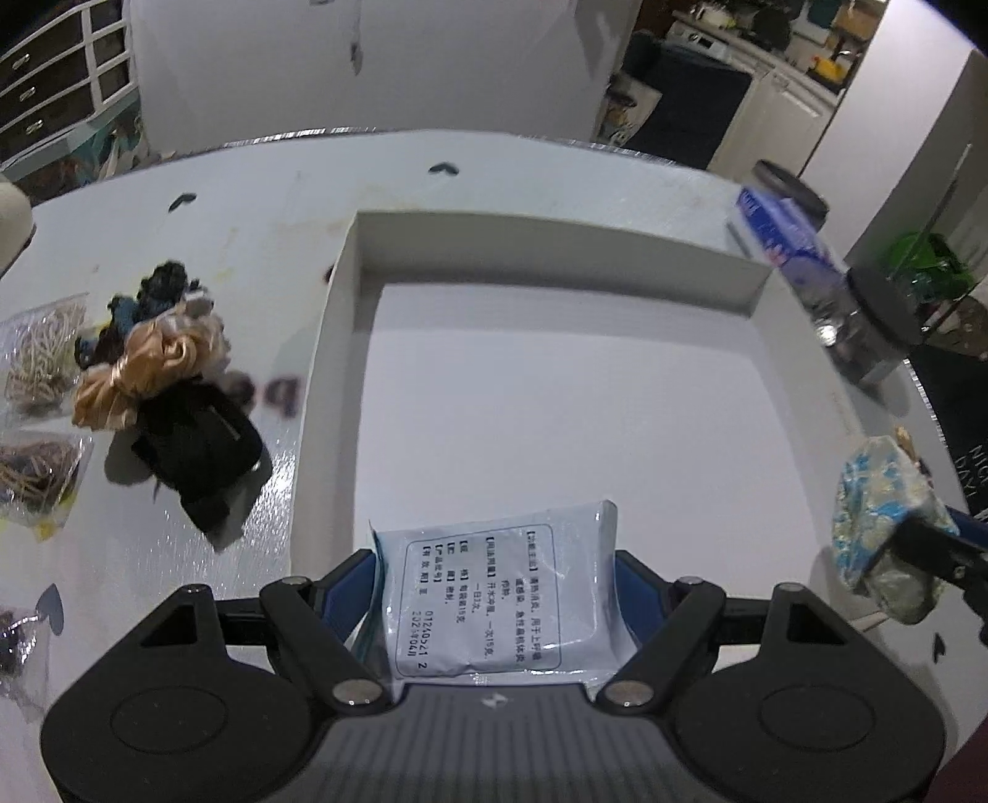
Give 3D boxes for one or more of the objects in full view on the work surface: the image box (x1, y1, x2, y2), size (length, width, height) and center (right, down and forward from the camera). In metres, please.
beige satin scrunchie: [72, 301, 228, 431]; [0.101, 0.038, 0.066]; [-0.181, -0.011, 0.195] m

